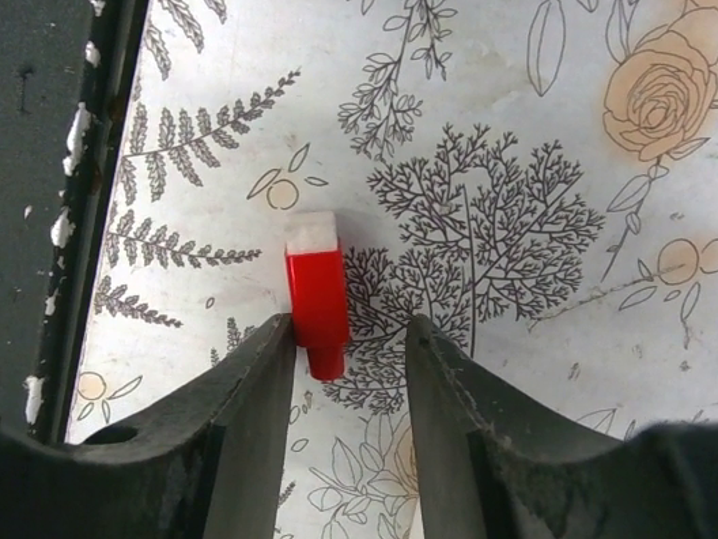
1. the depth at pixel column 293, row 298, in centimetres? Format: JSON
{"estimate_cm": 13.6}
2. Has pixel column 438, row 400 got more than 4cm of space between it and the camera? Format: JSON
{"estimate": true}
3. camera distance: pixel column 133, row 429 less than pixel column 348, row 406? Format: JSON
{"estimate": true}
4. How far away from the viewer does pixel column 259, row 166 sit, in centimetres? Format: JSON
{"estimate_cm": 13.5}
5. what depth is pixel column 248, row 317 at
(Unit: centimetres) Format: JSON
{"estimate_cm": 14.9}
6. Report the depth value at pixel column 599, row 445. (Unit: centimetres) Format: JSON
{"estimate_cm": 7.0}
